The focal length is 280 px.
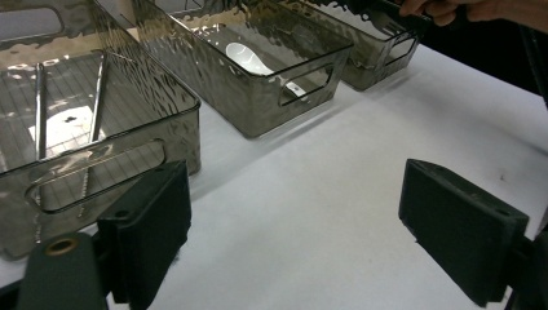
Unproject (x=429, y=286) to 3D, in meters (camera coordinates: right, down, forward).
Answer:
(0.120, 0.101, 0.215)

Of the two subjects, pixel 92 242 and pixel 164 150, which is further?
pixel 164 150

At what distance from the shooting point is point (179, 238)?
87 millimetres

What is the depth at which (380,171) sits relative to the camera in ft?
0.96

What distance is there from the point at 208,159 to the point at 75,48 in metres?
0.25

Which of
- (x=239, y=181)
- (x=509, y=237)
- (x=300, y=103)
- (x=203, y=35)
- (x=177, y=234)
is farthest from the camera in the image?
(x=203, y=35)

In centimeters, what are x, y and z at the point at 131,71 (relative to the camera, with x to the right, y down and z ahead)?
(-16.0, -9.4, 31.3)

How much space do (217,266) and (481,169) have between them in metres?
0.31

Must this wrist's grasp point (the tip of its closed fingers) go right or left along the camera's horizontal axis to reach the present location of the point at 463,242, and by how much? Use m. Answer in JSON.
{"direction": "right", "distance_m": 0.040}

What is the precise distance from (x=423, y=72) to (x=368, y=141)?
0.771 feet

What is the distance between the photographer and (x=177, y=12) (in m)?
0.42

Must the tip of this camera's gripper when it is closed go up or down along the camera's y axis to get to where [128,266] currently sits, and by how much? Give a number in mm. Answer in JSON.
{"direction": "down", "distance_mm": 18}

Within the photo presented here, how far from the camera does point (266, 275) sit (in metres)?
0.20

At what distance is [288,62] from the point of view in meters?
0.41

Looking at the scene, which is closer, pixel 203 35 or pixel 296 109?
pixel 296 109

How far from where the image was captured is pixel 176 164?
0.298ft

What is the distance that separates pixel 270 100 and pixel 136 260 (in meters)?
0.23

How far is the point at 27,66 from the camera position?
0.33m

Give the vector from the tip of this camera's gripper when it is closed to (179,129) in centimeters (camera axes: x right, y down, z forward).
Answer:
(-8.0, -2.6, 9.3)

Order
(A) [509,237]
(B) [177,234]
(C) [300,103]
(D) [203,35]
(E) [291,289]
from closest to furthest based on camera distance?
(A) [509,237]
(B) [177,234]
(E) [291,289]
(C) [300,103]
(D) [203,35]

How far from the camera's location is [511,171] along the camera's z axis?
324 millimetres

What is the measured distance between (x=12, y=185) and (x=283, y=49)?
0.34m

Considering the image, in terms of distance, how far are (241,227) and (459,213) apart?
17.8 cm

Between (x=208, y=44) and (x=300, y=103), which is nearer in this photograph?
(x=208, y=44)

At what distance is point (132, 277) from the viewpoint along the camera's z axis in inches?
2.55

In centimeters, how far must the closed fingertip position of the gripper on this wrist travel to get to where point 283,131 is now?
20.5

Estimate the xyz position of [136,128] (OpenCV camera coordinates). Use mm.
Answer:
(-90, -18, 182)
